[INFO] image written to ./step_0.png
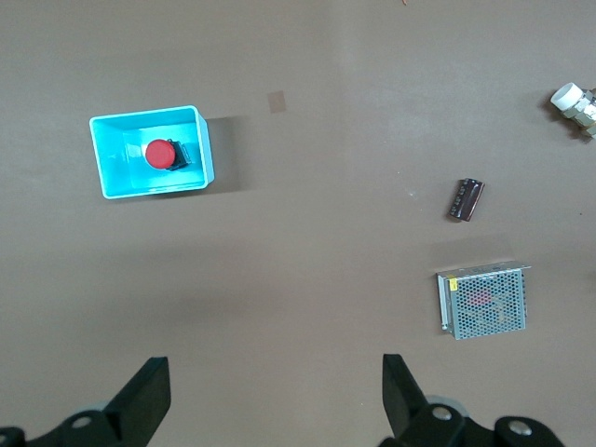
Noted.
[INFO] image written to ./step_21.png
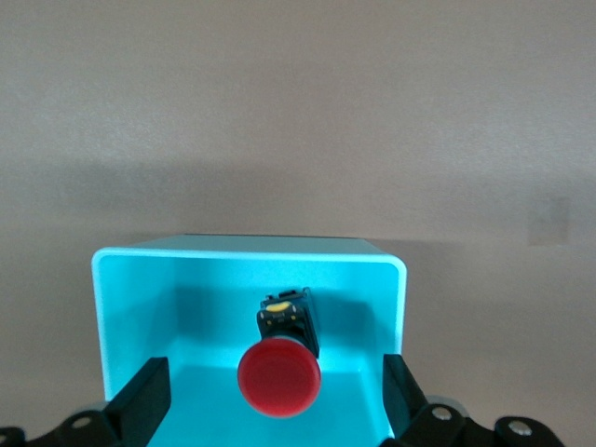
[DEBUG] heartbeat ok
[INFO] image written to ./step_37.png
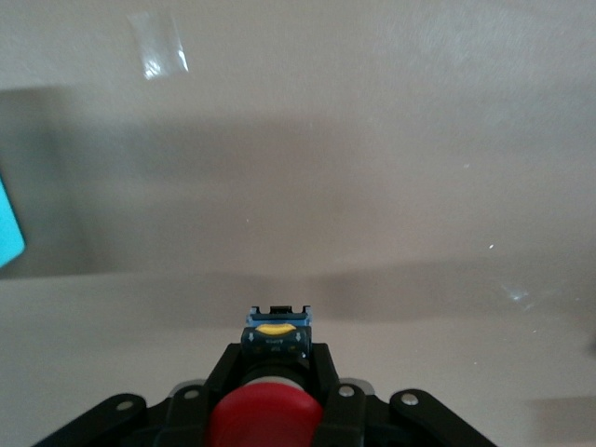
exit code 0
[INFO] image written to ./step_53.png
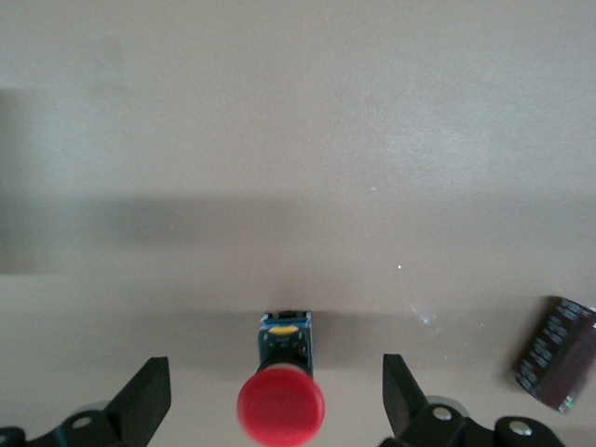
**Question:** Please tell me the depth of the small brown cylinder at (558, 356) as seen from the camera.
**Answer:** Around 8.4 inches

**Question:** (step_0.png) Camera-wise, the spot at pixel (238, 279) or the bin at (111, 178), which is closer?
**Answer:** The bin at (111, 178)

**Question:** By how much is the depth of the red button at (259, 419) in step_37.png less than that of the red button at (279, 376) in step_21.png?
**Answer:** 2.6 inches

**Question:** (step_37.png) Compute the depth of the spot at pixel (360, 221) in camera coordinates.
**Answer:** Around 8.2 inches

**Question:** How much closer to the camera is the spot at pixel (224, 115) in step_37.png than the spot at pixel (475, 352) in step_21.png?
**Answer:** 1.9 inches

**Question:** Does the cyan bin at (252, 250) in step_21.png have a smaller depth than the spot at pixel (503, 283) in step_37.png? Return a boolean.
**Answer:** True

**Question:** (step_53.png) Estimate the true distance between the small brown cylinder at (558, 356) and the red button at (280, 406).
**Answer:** Around 6.7 inches

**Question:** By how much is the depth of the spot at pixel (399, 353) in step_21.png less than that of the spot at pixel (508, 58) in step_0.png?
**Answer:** 14.2 inches

